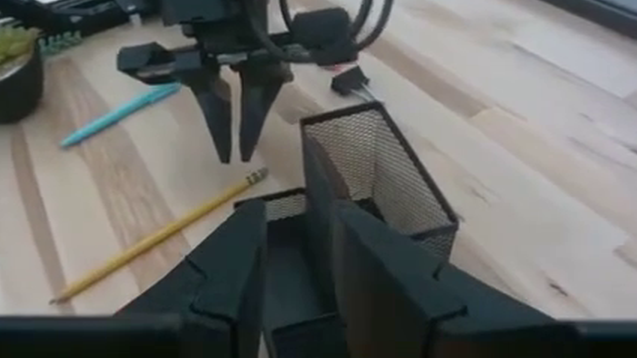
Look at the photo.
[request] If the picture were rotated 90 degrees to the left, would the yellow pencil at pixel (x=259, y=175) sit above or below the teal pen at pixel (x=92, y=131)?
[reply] above
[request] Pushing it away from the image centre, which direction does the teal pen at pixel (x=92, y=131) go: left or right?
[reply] left
